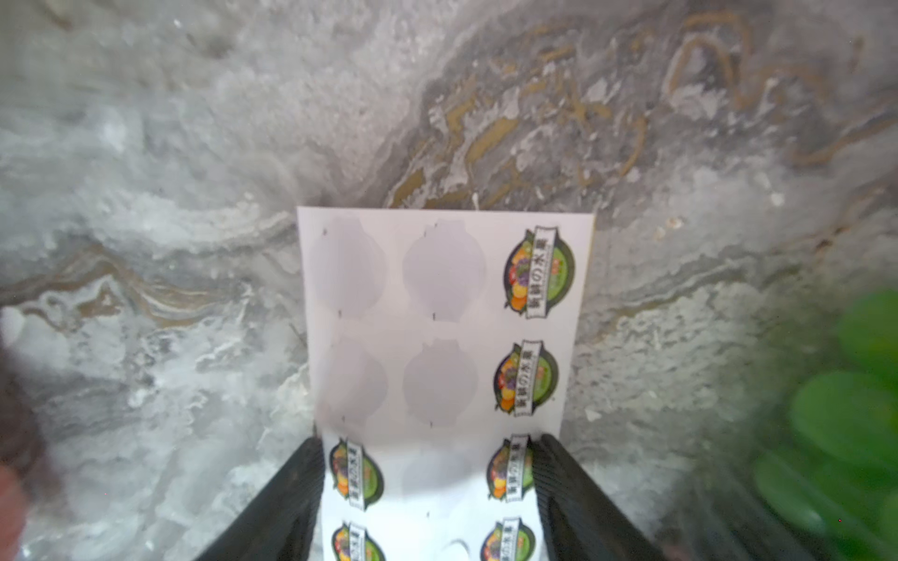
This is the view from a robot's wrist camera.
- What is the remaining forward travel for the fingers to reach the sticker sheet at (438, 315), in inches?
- 0.4 inches
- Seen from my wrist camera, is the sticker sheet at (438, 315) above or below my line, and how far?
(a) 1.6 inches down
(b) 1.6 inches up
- b
